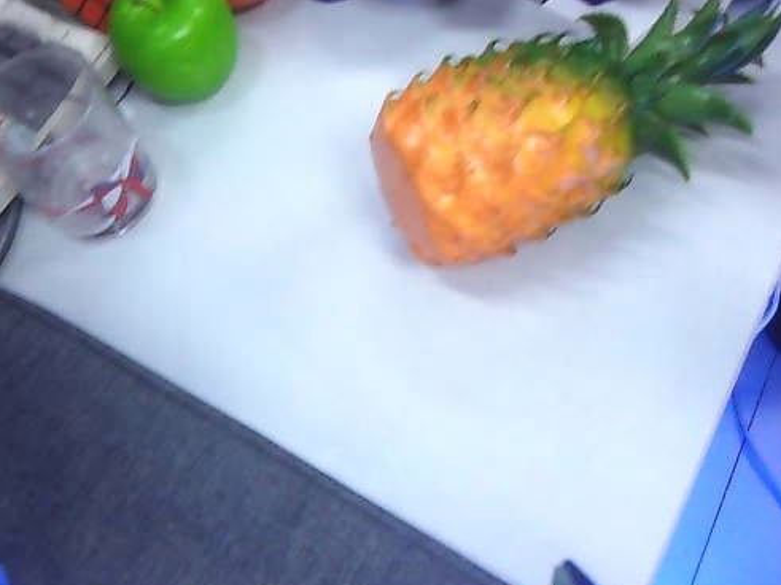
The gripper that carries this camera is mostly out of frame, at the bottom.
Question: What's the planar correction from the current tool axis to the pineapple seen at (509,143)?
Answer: 8.0 cm right and 2.3 cm down

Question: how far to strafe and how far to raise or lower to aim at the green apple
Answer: 10.1 cm left and 0.4 cm up

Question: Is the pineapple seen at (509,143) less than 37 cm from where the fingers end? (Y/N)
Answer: Y

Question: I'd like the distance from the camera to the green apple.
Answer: 44.1 cm

